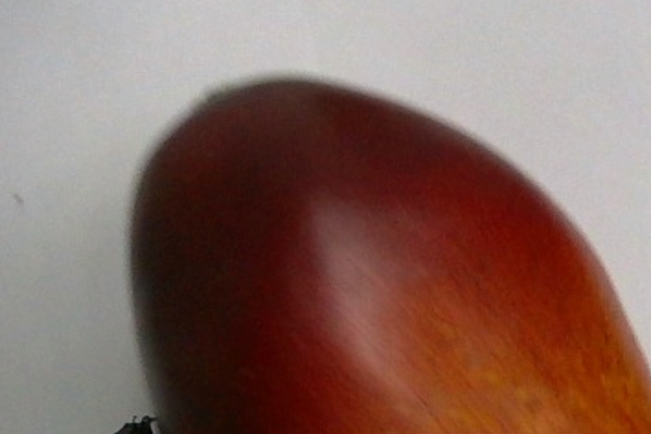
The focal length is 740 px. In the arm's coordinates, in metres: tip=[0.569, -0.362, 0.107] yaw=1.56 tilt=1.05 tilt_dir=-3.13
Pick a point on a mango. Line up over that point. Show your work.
Mango: at (425, 431)
Where the gripper would land: (451, 428)
Offset right in the picture ≈ -0.003 m
Offset up in the picture ≈ -0.008 m
Picture right, in the arm's axes = (cos(yaw), sin(yaw)) = (cos(1.56), sin(1.56)) = (0.011, 1.000)
Picture up, in the arm's axes = (-sin(yaw), cos(yaw)) = (-1.000, 0.011)
Move = offset right × picture right + offset up × picture up = -0.003 × (0.011, 1.000) + (-0.008) × (-1.000, 0.011) = (0.008, -0.003) m
Target = tip + move = (0.569, -0.362) + (0.008, -0.003) = (0.577, -0.365) m
Distance to move = √(0.008² + (-0.003)²) = 0.009 m
Lined up before moving (within 0.02 m)? 0.009 < 0.02, so yes
